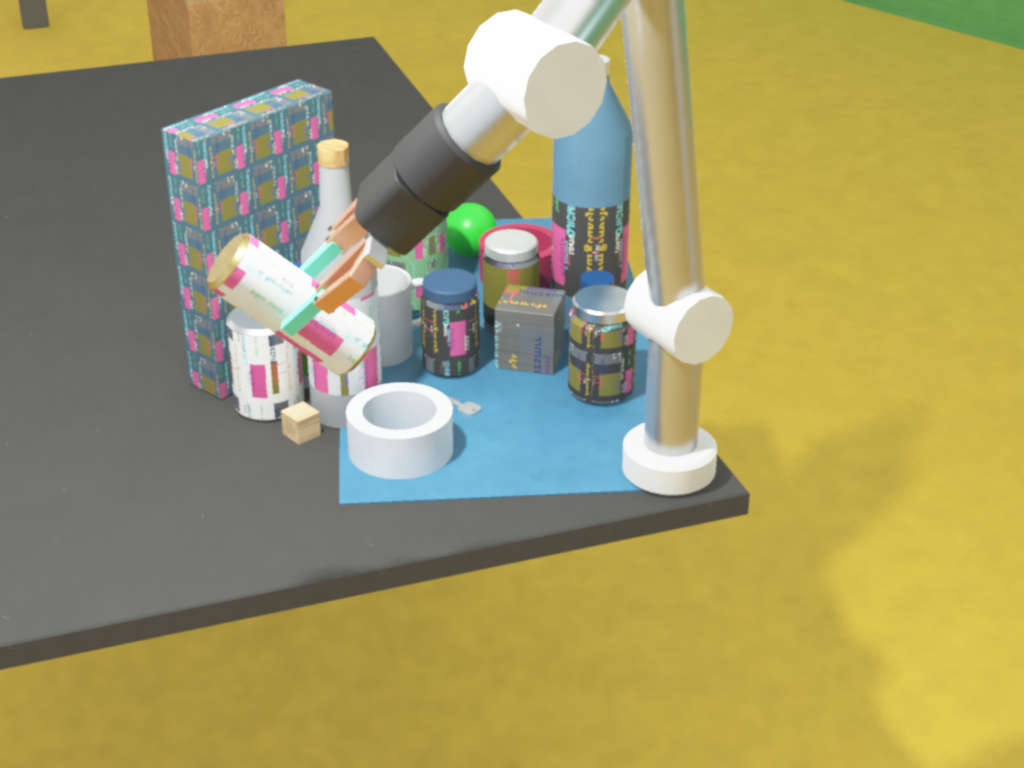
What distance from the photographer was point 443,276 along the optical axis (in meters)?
1.81

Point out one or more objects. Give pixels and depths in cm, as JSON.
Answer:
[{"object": "bottle", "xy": [592, 198], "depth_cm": 183.8}, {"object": "ball", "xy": [468, 228], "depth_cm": 204.2}]

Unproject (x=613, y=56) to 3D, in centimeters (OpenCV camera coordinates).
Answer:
(29.1, -93.9, 478.7)

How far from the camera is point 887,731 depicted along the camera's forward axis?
7.842 ft

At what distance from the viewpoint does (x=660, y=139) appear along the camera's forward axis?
144.5cm

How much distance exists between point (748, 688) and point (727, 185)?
181.5 centimetres

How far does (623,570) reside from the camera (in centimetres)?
271.3

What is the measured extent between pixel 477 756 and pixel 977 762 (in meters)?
0.70

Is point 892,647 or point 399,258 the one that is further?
point 892,647

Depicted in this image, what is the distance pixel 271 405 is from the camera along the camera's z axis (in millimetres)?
1743

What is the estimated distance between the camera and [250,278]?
50.75 inches

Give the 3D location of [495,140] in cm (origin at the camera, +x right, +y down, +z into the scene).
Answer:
(-1.2, -17.5, 119.7)

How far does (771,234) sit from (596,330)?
2.13 meters

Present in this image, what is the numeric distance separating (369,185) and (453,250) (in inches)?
32.07

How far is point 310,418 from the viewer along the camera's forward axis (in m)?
1.72

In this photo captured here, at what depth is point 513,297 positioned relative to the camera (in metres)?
1.83

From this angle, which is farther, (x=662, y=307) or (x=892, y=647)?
(x=892, y=647)

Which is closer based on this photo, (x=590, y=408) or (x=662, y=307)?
(x=662, y=307)
